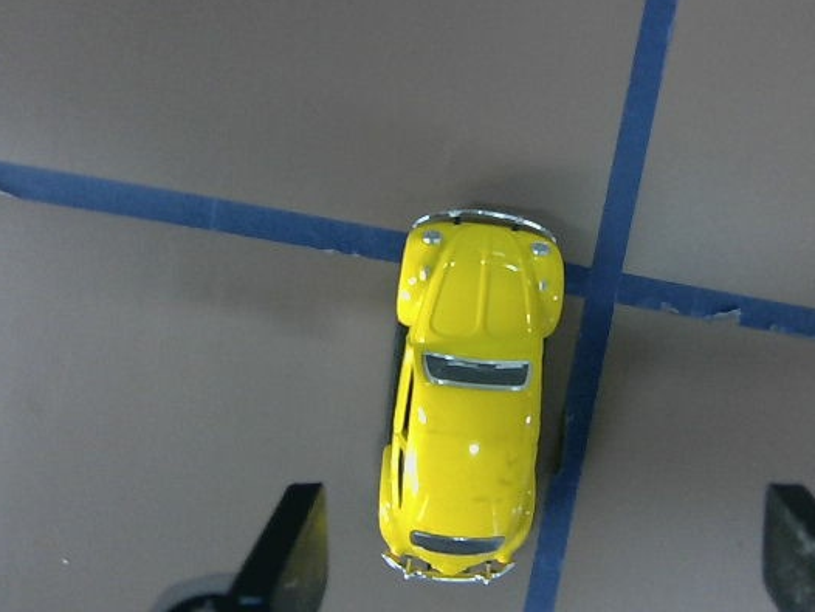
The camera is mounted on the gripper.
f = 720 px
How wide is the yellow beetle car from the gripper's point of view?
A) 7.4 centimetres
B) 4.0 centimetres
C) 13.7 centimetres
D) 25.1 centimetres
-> B) 4.0 centimetres
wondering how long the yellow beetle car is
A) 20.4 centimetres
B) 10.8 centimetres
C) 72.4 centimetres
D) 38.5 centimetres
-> B) 10.8 centimetres
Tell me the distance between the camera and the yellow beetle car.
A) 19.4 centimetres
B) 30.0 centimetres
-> A) 19.4 centimetres
